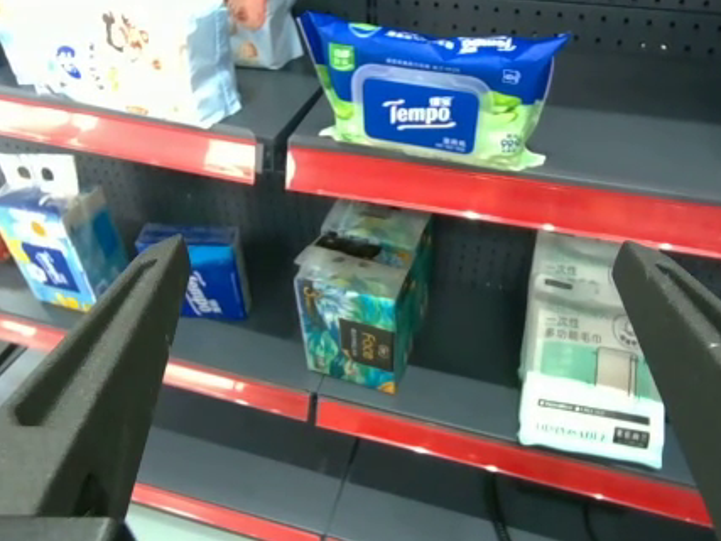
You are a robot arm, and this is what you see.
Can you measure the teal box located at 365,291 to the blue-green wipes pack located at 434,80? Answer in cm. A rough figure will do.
about 29cm

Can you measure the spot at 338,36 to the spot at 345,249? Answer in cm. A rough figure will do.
about 31cm

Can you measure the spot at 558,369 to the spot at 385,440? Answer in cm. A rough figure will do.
about 25cm

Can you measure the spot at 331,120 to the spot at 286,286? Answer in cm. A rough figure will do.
about 43cm

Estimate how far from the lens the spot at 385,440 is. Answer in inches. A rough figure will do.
about 29in

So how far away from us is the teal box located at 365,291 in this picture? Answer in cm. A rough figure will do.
about 66cm

